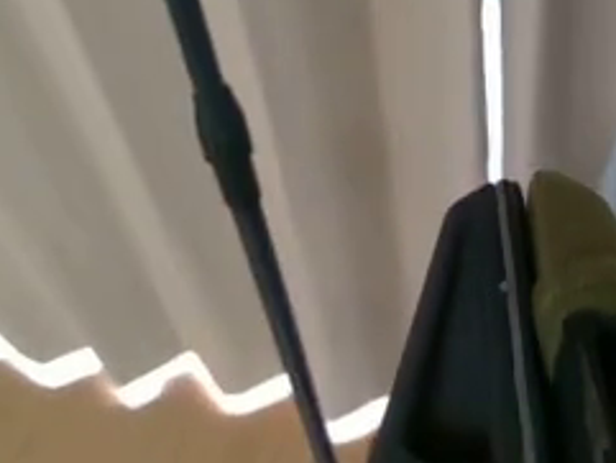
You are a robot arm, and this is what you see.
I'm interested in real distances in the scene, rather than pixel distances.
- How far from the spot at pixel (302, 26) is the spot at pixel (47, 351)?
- 89.2cm.
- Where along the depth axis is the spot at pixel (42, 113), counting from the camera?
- 99.2cm.
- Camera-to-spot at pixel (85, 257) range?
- 120.9cm.
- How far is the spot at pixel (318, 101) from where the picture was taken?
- 85.2cm.
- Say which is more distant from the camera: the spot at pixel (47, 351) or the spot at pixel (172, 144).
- The spot at pixel (47, 351).
